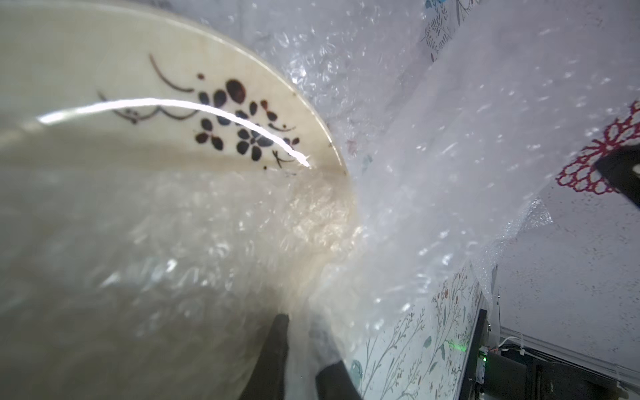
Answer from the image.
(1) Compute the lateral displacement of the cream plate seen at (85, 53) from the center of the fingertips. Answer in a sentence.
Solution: Seen from the wrist camera, the cream plate seen at (85, 53) is offset from the fingertips by 0.055 meters to the left.
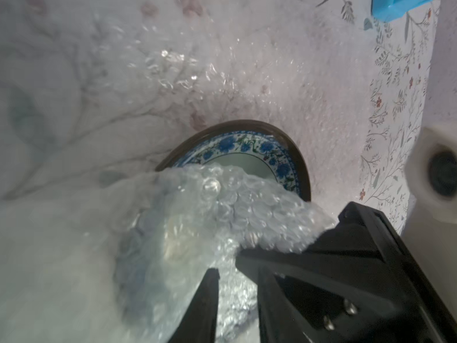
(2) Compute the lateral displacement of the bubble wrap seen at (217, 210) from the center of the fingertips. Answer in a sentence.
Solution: Seen from the wrist camera, the bubble wrap seen at (217, 210) is offset from the fingertips by 0.019 meters to the left.
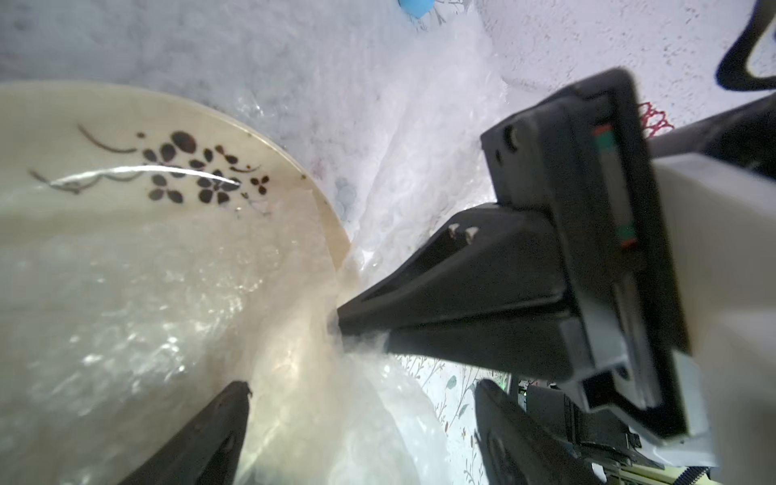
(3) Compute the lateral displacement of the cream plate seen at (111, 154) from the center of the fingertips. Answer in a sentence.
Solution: Seen from the wrist camera, the cream plate is offset from the fingertips by 0.079 meters to the left.
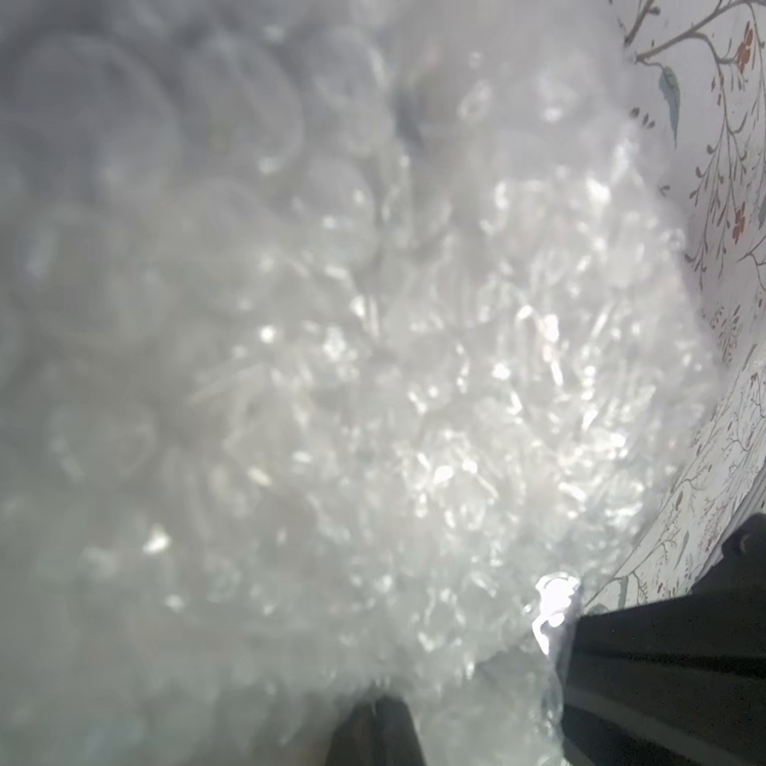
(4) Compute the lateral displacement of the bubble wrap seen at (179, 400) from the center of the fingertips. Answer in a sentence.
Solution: Seen from the wrist camera, the bubble wrap seen at (179, 400) is offset from the fingertips by 0.024 meters to the left.
